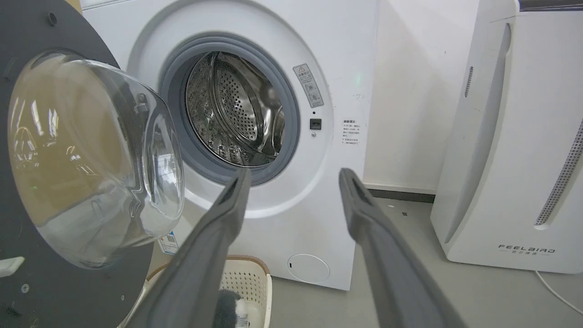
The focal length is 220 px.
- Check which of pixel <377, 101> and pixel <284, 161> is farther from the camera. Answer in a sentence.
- Of pixel <377, 101> and pixel <284, 161>, the one sitting further away is pixel <377, 101>.
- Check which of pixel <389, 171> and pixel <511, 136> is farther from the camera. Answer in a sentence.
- Of pixel <389, 171> and pixel <511, 136>, the one sitting further away is pixel <389, 171>.
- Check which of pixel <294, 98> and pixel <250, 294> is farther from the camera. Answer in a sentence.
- Of pixel <294, 98> and pixel <250, 294>, the one sitting further away is pixel <250, 294>.
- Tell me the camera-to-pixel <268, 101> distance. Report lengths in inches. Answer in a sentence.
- Along the camera's viewing axis, pixel <268, 101> is 32.7 inches out.
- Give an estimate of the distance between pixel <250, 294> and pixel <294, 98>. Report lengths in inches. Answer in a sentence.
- A straight line from pixel <250, 294> to pixel <294, 98> would be 19.6 inches long.
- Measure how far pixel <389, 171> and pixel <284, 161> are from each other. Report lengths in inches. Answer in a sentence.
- Measured point to point, pixel <389, 171> and pixel <284, 161> are 24.8 inches apart.
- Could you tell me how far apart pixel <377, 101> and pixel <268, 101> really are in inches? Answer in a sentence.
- Going straight from pixel <377, 101> to pixel <268, 101> covers 16.2 inches.
